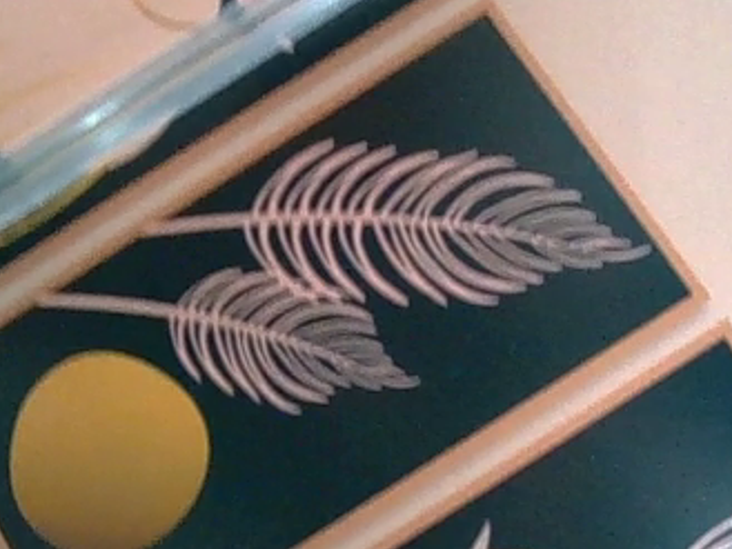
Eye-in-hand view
Using depth, how far is the spot at 81,438 from the spot at 495,414?
14.1 inches

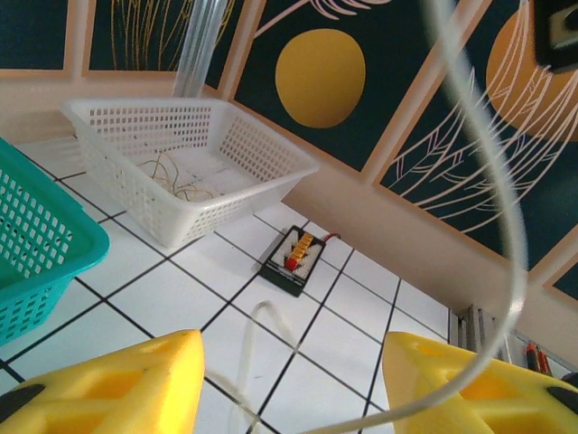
Using depth, how far is the spot at 254,102 from the spot at 527,235?
22.3 inches

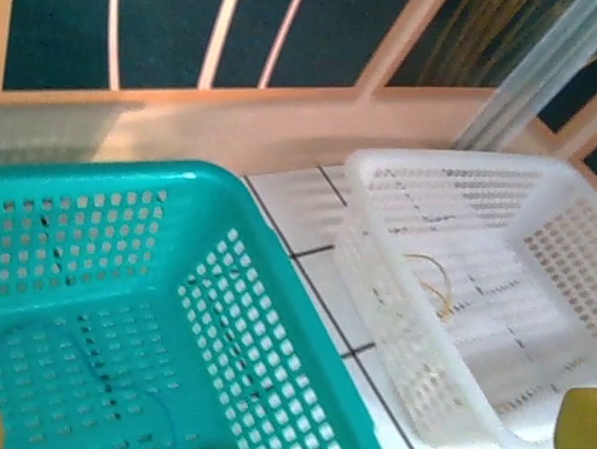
Using depth, how far is the spot at 268,434 from the spot at 90,60?
10.1 inches

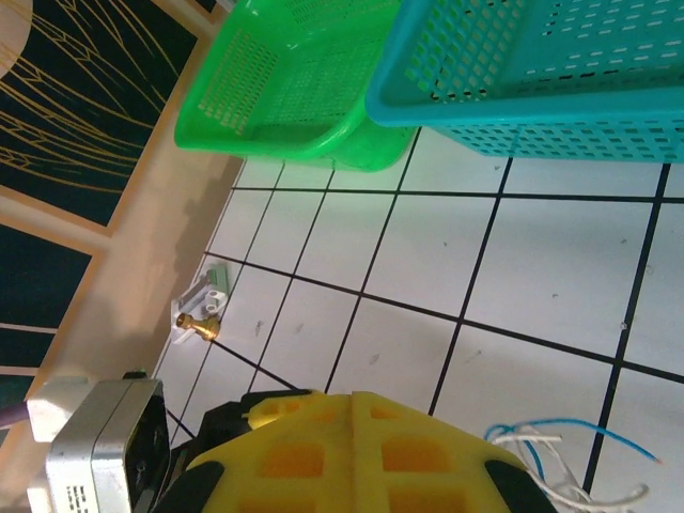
Using depth, how far is the spot at 199,200 from the spot at 24,439?
15.6 inches

